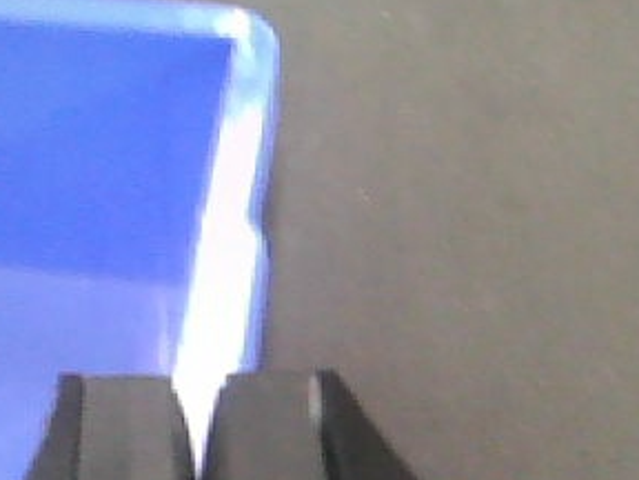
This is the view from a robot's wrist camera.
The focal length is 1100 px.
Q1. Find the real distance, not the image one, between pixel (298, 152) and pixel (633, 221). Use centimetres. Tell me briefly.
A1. Pixel (298, 152) and pixel (633, 221) sit about 18.9 cm from each other.

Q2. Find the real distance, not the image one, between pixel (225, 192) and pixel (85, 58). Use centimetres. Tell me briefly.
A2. Pixel (225, 192) and pixel (85, 58) sit about 11.6 cm from each other.

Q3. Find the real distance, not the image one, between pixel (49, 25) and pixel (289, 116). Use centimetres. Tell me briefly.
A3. Pixel (49, 25) and pixel (289, 116) sit about 23.4 cm from each other.

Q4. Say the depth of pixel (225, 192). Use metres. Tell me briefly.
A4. In camera coordinates, pixel (225, 192) has a depth of 0.390 m.

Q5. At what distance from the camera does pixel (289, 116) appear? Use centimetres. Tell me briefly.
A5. From the viewpoint of this photo, pixel (289, 116) is 66.4 cm away.

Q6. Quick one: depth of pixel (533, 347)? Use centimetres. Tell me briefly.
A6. From where the picture was taken, pixel (533, 347) is about 57.9 cm away.

